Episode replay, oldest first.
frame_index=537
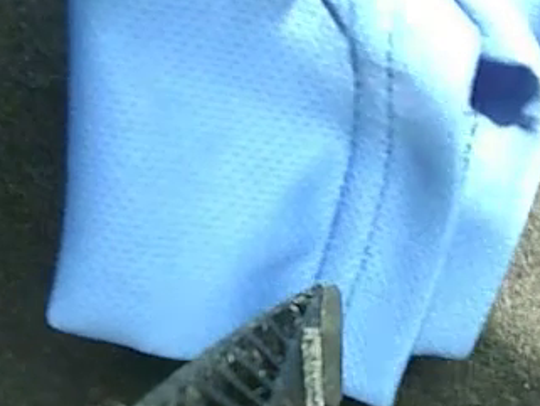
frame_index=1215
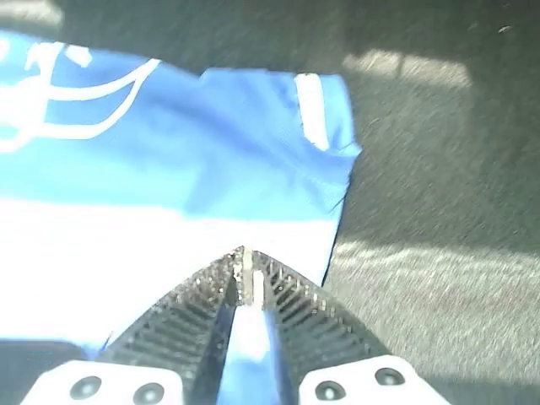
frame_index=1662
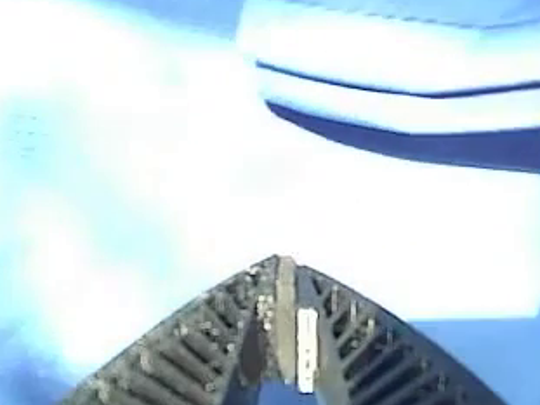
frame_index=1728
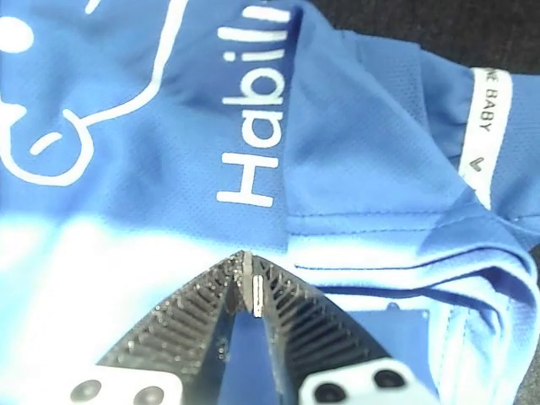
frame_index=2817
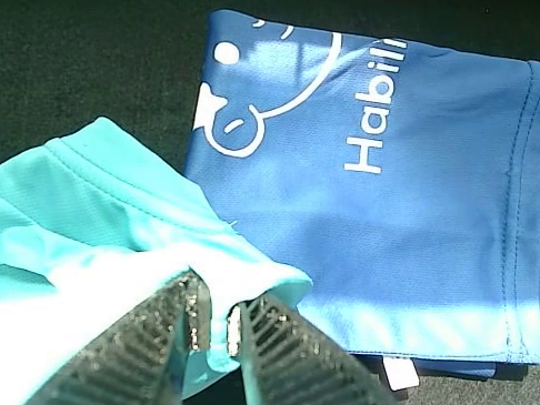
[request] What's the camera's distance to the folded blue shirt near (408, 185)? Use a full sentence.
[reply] The distance between the lens and the folded blue shirt near (408, 185) is 25.4 centimetres.
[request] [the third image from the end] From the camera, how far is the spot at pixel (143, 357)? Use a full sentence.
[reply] The spot at pixel (143, 357) is at a depth of 10.8 centimetres.
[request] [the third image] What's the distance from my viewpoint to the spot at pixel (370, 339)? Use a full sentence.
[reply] The spot at pixel (370, 339) appears at a camera distance of 11.2 centimetres.
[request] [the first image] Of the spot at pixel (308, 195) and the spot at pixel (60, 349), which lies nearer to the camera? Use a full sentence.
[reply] When the spot at pixel (308, 195) and the spot at pixel (60, 349) are compared by distance to the camera, the closer is the spot at pixel (308, 195).
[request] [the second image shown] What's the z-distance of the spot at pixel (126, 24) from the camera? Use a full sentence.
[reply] Seen from the camera, the spot at pixel (126, 24) lies at a depth of 23.3 centimetres.
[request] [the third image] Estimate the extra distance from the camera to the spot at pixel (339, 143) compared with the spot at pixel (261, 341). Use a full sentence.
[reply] With the spot at pixel (261, 341) set to zero depth, the spot at pixel (339, 143) sits at 2.1 centimetres.
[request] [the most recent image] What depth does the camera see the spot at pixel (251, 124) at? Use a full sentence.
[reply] Along the camera's viewing axis, the spot at pixel (251, 124) is 23.7 centimetres out.
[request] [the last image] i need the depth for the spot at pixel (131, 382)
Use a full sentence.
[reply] Seen from the camera, the spot at pixel (131, 382) lies at a depth of 9.2 centimetres.
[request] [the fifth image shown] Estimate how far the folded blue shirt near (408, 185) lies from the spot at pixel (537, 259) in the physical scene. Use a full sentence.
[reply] A straight line from the spot at pixel (537, 259) to the folded blue shirt near (408, 185) would be 7.1 centimetres long.
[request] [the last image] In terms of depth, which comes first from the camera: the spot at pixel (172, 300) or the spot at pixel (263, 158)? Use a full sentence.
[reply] Between the spot at pixel (263, 158) and the spot at pixel (172, 300), the nearer to the camera turns out to be the spot at pixel (172, 300).
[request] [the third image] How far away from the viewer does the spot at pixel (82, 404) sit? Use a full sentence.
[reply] The spot at pixel (82, 404) is at a depth of 9.9 centimetres.
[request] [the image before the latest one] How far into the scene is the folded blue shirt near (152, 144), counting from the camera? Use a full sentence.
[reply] The folded blue shirt near (152, 144) sits 13.7 centimetres from the camera.
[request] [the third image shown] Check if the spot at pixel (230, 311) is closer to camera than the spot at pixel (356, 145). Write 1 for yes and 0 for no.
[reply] 1
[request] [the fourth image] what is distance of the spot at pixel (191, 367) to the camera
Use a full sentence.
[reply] The photo places the spot at pixel (191, 367) at a depth of 8.2 centimetres.
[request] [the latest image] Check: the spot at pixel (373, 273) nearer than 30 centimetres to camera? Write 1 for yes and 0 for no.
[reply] 1
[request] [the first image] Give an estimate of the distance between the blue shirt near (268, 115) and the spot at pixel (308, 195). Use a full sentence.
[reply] The vector from the blue shirt near (268, 115) to the spot at pixel (308, 195) has a length of 1.8 centimetres.
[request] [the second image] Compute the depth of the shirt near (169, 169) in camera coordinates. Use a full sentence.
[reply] The distance between the lens and the shirt near (169, 169) is 23.4 centimetres.
